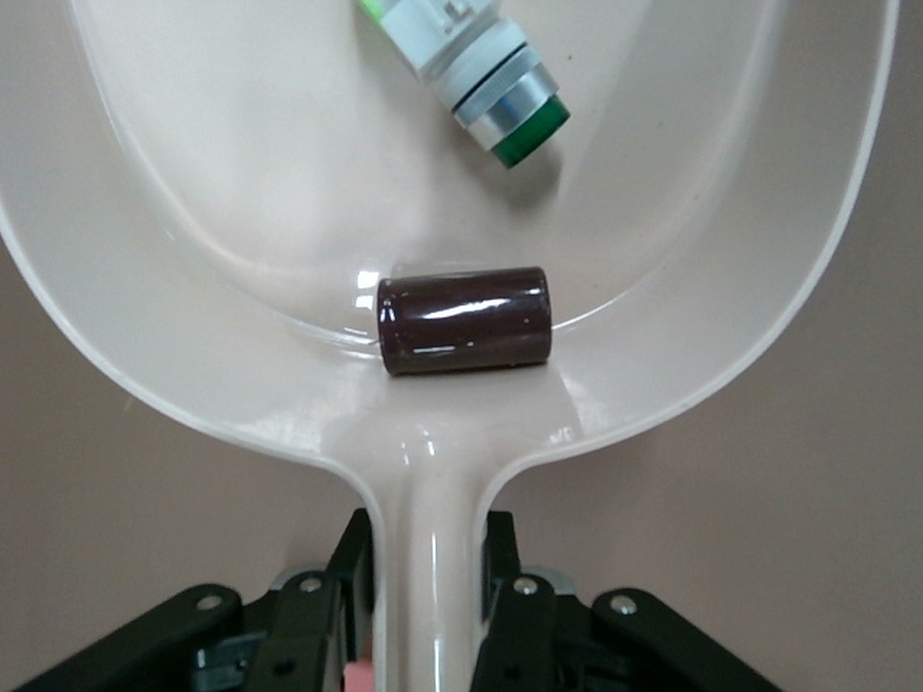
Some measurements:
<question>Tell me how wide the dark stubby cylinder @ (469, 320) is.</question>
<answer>About 1.1 in</answer>
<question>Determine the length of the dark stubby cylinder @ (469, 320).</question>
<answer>About 1.9 in</answer>
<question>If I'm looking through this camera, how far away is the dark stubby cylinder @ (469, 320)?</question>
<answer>About 6.3 in</answer>
